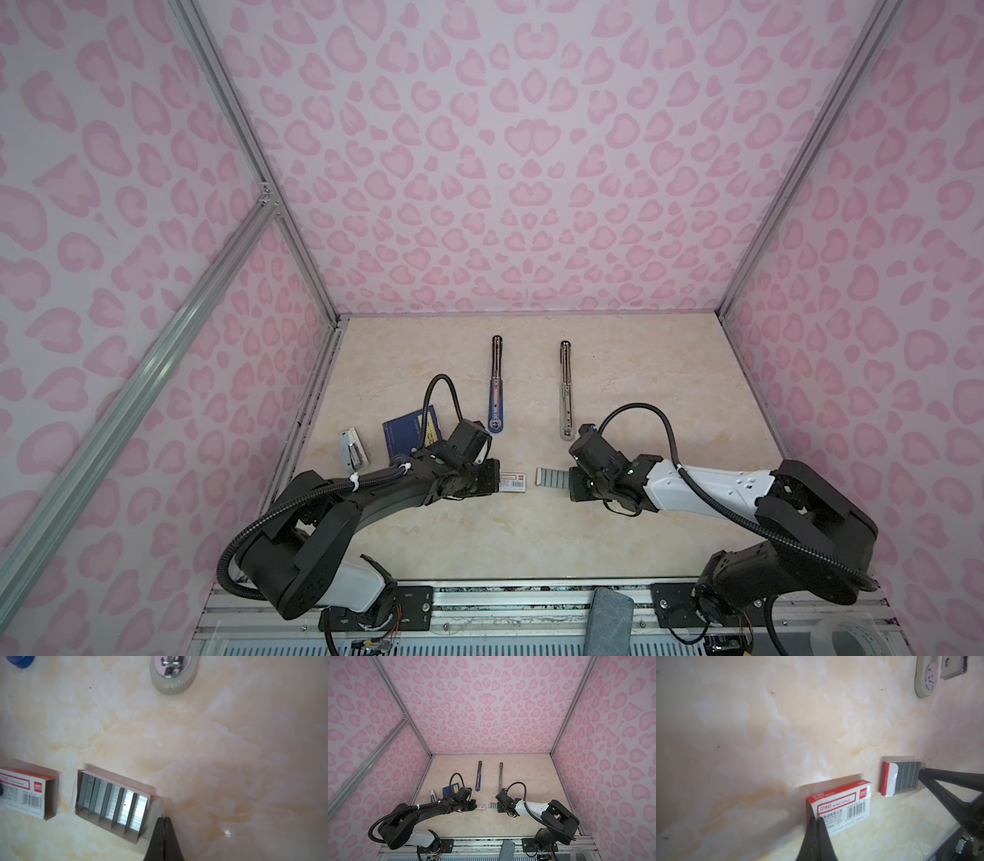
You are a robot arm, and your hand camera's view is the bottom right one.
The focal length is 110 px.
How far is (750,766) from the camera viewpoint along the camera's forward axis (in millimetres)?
79

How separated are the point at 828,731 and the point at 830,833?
8.5 cm

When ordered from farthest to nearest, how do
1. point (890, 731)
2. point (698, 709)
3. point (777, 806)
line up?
point (890, 731) > point (777, 806) > point (698, 709)

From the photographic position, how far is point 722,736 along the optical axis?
2.79 inches

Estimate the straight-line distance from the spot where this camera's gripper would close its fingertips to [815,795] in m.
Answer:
0.02

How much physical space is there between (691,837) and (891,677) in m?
0.21

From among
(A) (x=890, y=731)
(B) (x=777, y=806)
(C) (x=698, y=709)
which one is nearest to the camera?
(C) (x=698, y=709)

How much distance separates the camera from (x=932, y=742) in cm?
18.6

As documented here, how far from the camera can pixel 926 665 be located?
0.14 metres

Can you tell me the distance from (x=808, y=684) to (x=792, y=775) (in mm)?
68

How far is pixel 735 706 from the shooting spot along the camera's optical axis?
0.235 feet

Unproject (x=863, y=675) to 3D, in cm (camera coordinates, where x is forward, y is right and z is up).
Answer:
(11.0, 4.6, 7.4)

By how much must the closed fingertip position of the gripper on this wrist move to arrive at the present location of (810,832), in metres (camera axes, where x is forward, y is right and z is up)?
(-0.020, -0.003, 0.006)

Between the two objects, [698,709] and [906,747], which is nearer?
[698,709]

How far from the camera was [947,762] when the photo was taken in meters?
0.22

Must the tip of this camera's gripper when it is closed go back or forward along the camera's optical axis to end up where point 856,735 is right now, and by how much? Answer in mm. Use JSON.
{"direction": "forward", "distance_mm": 22}

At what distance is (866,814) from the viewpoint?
0.399 ft

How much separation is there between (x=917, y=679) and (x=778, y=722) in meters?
0.18

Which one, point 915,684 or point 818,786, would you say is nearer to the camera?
point 818,786

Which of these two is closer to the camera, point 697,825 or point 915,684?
point 697,825

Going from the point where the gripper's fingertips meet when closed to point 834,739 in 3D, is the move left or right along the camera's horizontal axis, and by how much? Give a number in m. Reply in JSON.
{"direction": "right", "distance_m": 0.018}

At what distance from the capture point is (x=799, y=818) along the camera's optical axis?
0.10 m

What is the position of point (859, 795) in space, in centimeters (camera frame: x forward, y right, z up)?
(11.3, 4.3, -3.5)

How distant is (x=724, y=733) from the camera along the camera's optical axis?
7.1 centimetres

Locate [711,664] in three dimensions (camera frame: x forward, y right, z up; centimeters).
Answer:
(6.5, -5.9, 4.9)

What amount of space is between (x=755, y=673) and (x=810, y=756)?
0.06 meters

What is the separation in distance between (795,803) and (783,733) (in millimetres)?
54
